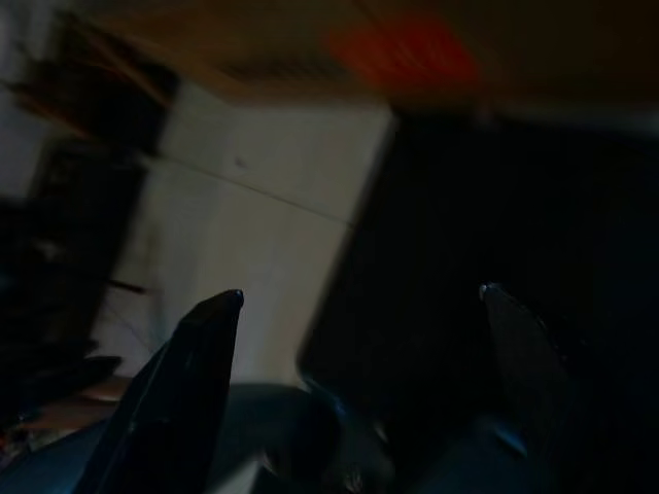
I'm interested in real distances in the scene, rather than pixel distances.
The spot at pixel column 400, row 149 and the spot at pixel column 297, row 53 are 592 mm apart.
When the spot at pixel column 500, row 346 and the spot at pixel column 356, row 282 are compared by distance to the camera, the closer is the spot at pixel column 500, row 346.
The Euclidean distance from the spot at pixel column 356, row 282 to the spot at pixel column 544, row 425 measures 768 mm.
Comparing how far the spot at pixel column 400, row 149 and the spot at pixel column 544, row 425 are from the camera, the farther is the spot at pixel column 400, row 149.
